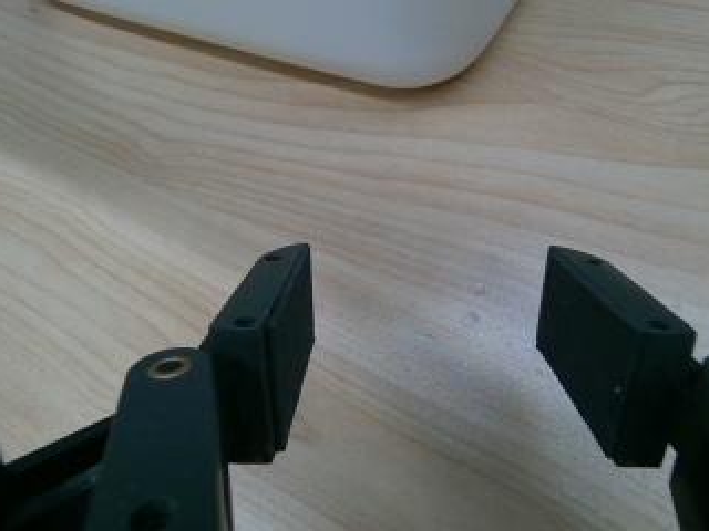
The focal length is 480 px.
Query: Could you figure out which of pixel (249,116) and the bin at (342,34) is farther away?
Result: Pixel (249,116), I'd say.
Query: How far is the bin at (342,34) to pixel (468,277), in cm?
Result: roughly 8.9 centimetres
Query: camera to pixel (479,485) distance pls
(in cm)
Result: Approximately 11.2 centimetres.
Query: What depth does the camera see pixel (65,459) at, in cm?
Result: 6.5 centimetres from the camera.
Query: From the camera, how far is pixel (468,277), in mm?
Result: Close to 139 millimetres.
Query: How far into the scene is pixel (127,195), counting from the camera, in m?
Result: The depth is 0.176 metres.
